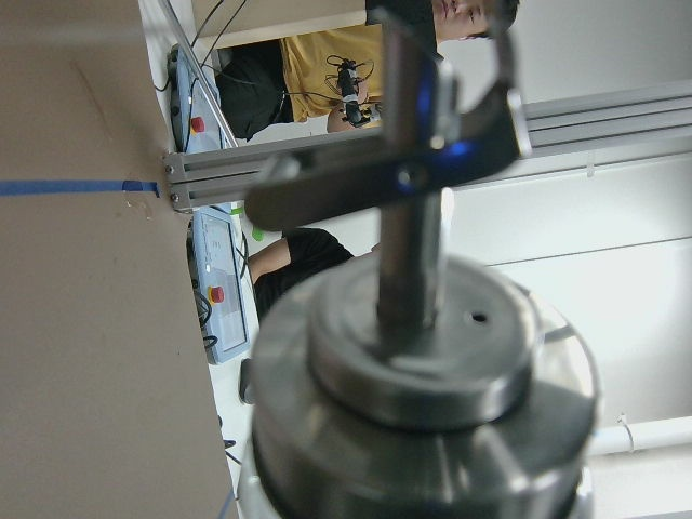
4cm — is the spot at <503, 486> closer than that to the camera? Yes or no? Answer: No
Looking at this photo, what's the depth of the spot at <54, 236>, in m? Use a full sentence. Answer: The camera sees the spot at <54, 236> at a depth of 0.37m.
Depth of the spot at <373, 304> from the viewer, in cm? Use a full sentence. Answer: The spot at <373, 304> lies at roughly 13cm from the camera.
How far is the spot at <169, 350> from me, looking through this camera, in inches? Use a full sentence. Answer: The distance from the camera to the spot at <169, 350> is 21in.
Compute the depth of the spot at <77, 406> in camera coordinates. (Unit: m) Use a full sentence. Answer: The z-distance from the camera to the spot at <77, 406> is 0.37m.
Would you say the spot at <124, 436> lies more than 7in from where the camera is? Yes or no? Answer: Yes
